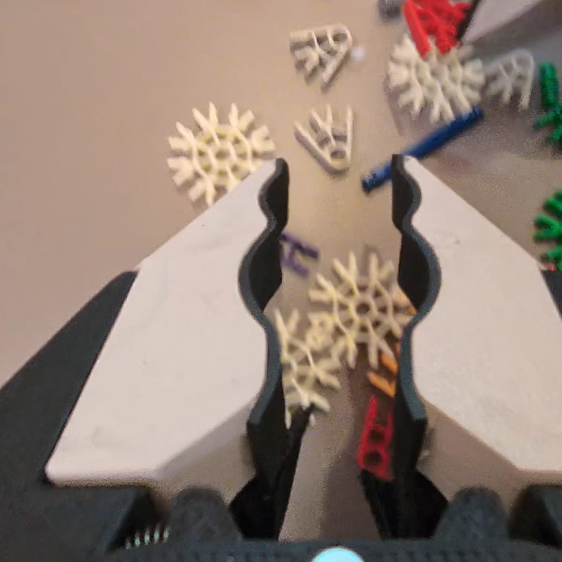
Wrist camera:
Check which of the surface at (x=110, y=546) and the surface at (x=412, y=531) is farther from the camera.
The surface at (x=412, y=531)
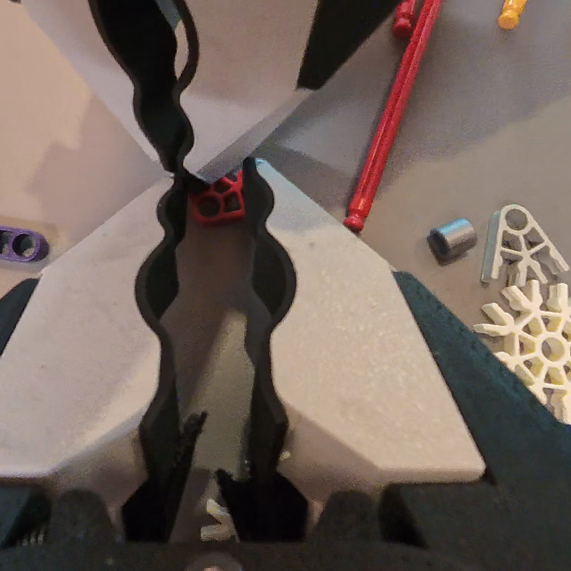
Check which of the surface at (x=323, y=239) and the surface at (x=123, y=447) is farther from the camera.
The surface at (x=323, y=239)
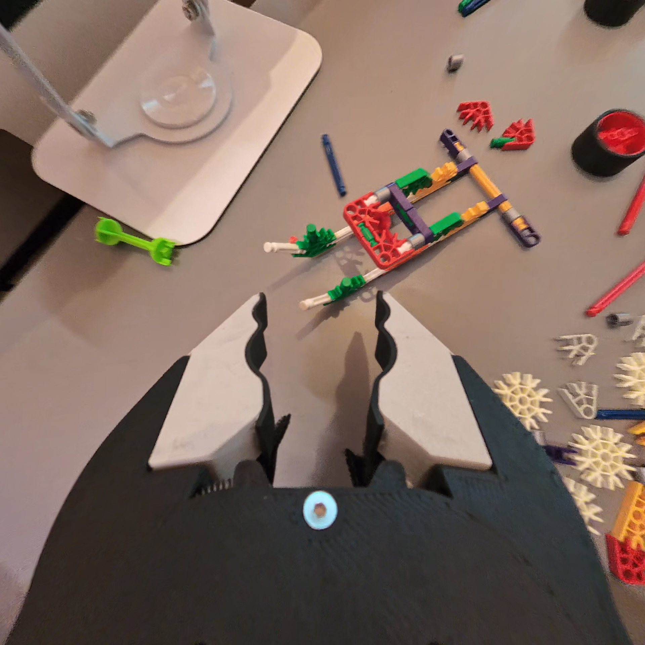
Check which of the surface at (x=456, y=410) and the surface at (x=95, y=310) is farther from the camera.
The surface at (x=95, y=310)
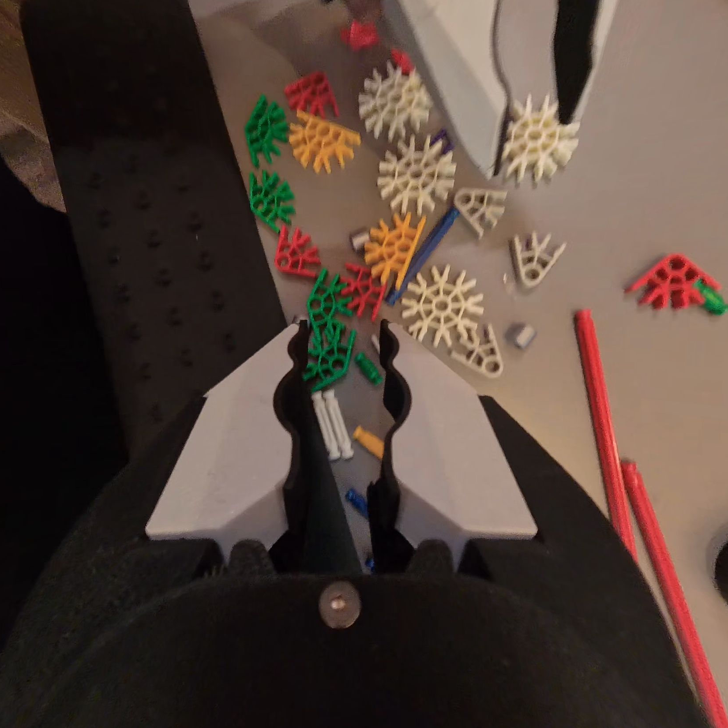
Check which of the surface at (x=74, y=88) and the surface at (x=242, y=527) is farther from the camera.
The surface at (x=74, y=88)
